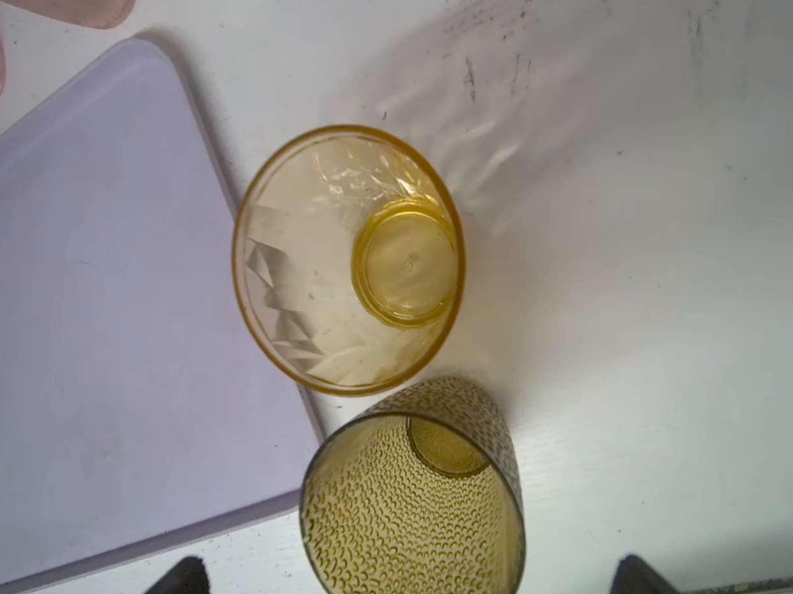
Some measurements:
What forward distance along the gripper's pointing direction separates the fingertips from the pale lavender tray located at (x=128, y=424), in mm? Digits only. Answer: 170
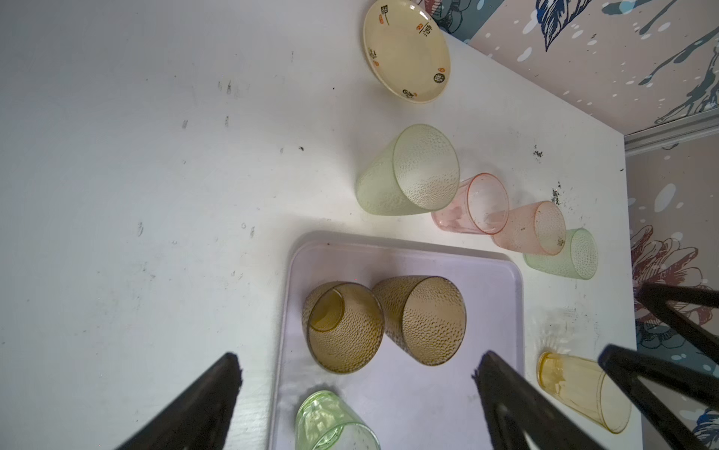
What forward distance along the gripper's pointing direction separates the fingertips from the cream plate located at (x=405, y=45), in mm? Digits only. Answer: 397
